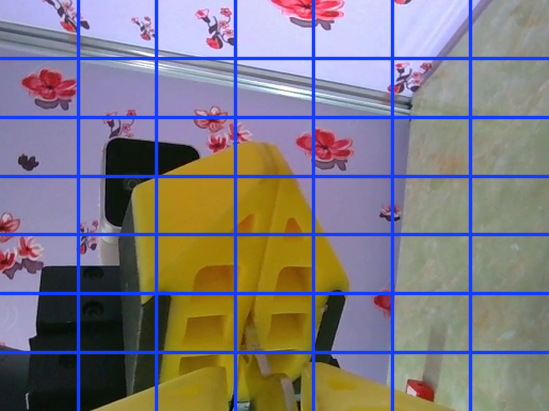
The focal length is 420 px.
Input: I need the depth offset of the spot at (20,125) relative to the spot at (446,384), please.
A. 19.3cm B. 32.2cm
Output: B
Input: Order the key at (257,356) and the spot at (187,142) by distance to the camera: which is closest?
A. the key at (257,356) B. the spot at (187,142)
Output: A
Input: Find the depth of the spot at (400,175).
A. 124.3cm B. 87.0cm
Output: B
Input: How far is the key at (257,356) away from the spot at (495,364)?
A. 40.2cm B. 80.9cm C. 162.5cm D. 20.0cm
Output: A
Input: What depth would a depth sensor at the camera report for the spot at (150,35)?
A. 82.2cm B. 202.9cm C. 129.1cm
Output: A
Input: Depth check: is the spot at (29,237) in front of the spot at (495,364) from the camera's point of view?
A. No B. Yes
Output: A
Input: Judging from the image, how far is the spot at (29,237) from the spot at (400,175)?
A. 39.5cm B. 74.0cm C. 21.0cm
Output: B
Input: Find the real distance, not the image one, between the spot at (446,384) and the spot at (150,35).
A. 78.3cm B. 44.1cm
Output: A
